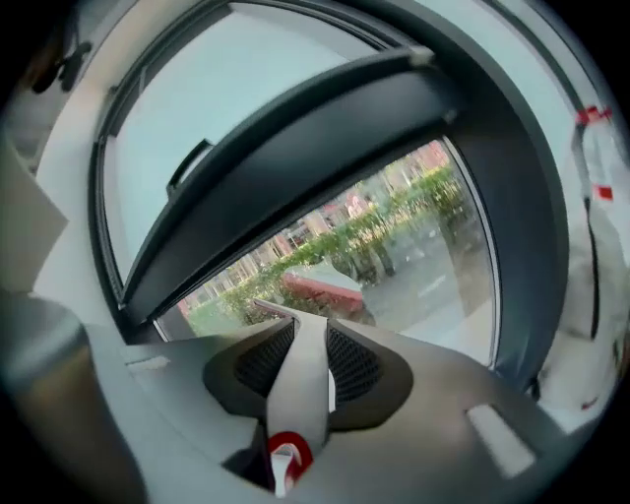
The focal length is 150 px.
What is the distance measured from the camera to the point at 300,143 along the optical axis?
128 mm

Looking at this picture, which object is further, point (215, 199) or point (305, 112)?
point (215, 199)

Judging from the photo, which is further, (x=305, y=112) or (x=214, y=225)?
(x=214, y=225)

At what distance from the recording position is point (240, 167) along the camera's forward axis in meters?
0.14

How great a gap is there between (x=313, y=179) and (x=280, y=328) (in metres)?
0.13

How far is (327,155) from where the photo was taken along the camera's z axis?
0.13m

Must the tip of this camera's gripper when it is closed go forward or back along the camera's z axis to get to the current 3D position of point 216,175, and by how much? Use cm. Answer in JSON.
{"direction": "forward", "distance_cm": 3.4}

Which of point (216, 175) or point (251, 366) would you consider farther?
point (216, 175)

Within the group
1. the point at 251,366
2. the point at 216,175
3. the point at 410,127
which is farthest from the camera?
the point at 216,175

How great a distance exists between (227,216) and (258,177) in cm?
5.6

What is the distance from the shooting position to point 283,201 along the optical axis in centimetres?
14.4

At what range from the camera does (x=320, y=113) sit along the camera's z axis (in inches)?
4.67

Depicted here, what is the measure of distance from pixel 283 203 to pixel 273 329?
0.11 meters

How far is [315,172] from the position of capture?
0.14 metres

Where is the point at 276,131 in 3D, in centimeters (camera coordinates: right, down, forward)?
(-3.9, -12.2, 12.7)

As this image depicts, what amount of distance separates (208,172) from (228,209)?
0.159ft

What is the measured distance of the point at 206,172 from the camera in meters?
0.13

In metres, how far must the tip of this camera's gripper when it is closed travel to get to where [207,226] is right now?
0.16

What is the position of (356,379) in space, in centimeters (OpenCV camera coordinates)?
(2.4, 7.3, 6.6)

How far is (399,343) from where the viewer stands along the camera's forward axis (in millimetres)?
64

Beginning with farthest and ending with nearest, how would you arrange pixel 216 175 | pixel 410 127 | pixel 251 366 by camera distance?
pixel 216 175 > pixel 410 127 > pixel 251 366

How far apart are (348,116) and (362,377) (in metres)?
0.21

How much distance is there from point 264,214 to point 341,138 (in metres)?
0.11

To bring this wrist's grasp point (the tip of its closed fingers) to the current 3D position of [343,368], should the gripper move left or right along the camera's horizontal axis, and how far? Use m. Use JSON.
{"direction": "right", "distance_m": 0.026}

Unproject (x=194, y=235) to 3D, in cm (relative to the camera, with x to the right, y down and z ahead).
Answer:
(-15.7, -1.8, 16.5)

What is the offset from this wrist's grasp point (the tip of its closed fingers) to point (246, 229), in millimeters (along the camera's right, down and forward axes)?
(-67, -74, 48)

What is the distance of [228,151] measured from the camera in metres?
0.13
